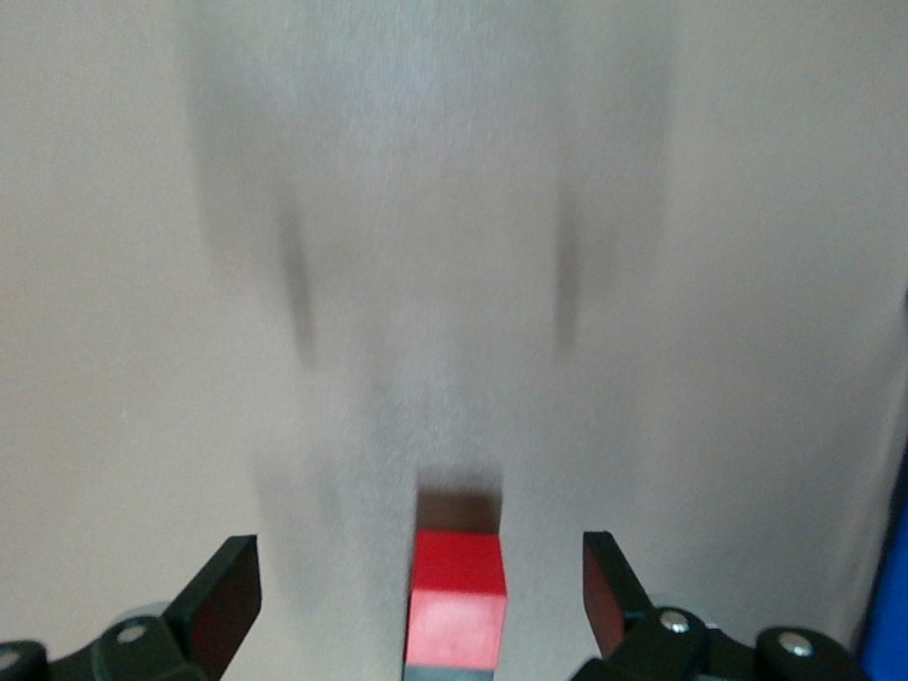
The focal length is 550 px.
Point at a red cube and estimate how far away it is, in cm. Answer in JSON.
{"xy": [458, 592], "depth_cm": 19.5}
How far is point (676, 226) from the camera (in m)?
0.194
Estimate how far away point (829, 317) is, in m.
0.205
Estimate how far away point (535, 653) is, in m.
0.252
